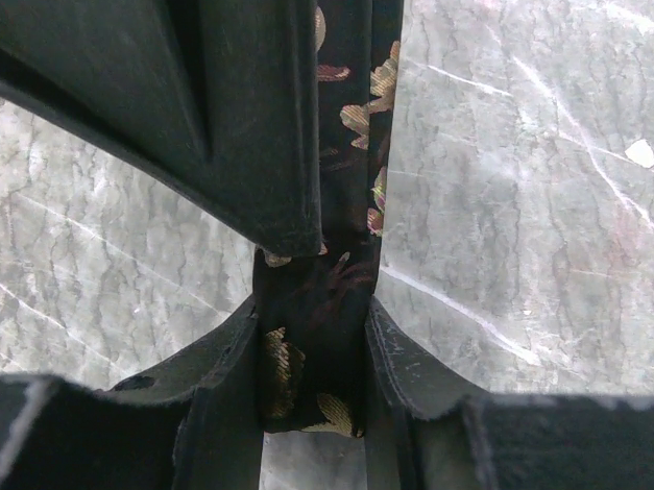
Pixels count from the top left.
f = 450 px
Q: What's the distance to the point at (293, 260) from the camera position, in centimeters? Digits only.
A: 12.5
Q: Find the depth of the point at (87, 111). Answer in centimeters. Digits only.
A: 8.4
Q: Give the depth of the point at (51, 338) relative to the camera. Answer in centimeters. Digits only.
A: 16.3
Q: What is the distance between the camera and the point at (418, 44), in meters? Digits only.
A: 0.169
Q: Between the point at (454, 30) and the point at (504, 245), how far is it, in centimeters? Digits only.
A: 8.4
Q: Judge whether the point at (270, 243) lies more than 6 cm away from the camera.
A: yes
